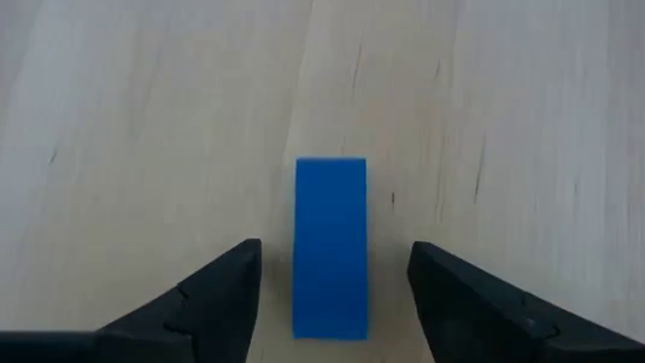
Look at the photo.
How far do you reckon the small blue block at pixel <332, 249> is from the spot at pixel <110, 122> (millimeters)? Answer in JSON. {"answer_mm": 82}
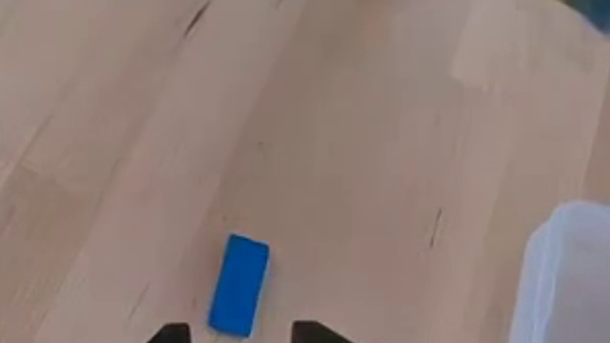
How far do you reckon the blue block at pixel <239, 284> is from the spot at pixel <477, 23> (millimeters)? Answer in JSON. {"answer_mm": 233}
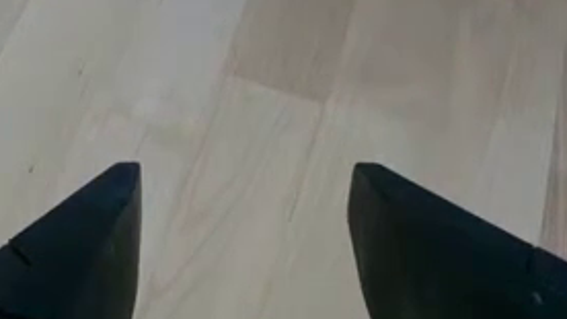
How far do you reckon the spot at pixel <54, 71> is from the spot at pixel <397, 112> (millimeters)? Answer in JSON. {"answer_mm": 151}
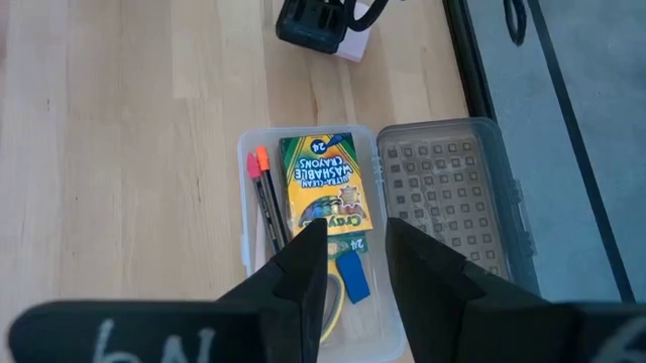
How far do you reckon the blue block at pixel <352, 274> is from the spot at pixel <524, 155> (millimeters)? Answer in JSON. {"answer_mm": 1360}
